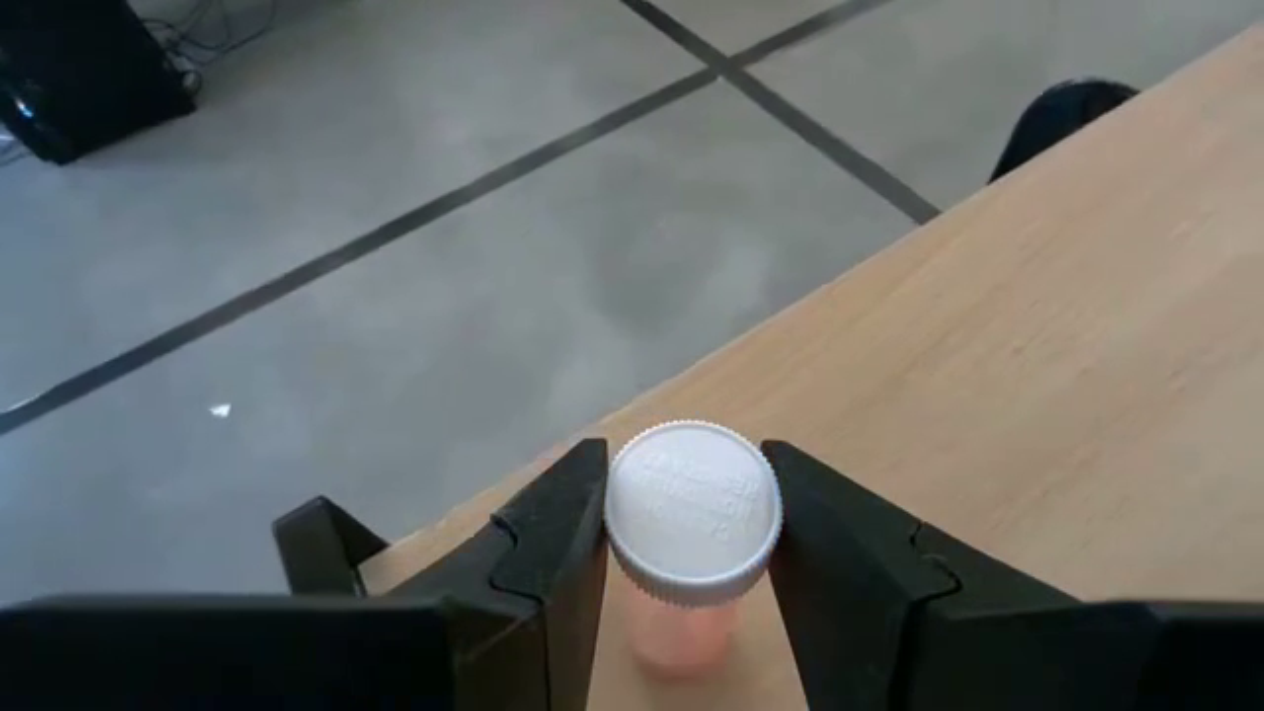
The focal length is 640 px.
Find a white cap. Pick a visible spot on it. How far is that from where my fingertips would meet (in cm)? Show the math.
Where the fingertips would meet: at (695, 472), depth ≈ 11.0 cm
White cap: at (692, 486), depth ≈ 9.2 cm
Forward = object depth - fingertip depth = 9.2 - 11.0 = -1.8 cm
Right of the fingertips ≈ -0.2 cm
Down from the fingertips ≈ -0.1 cm
Total distance = sqrt(forward^2 + right^2 + down^2) = sqrt((-1.8)^2 + (-0.2)^2 + (-0.1)^2) = 1.8 cm
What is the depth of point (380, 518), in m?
1.209
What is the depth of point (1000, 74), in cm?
170.8
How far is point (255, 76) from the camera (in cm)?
209.4
